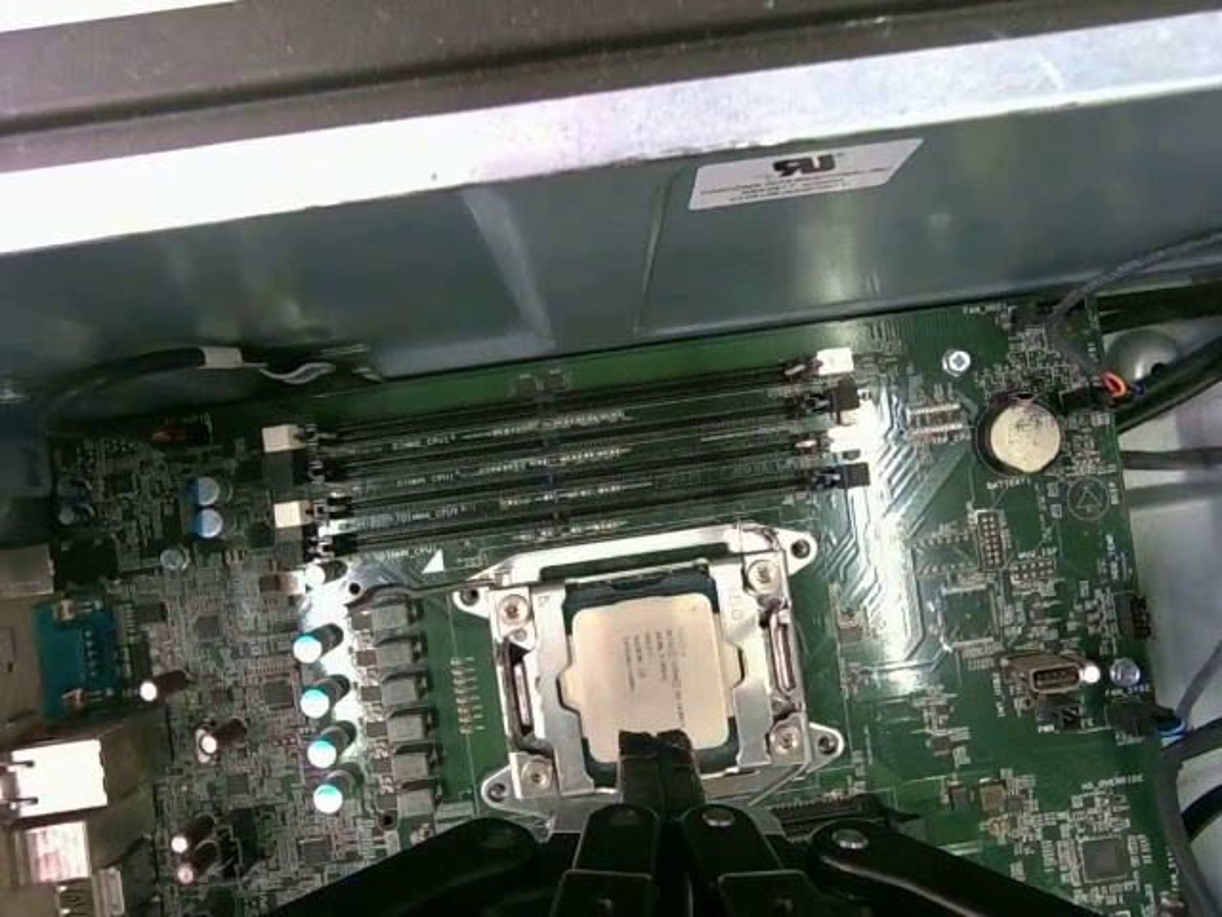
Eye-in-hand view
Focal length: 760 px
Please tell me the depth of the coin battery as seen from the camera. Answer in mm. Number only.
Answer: 209
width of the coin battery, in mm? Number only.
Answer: 25
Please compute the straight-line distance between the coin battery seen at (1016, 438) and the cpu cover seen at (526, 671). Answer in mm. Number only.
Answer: 151
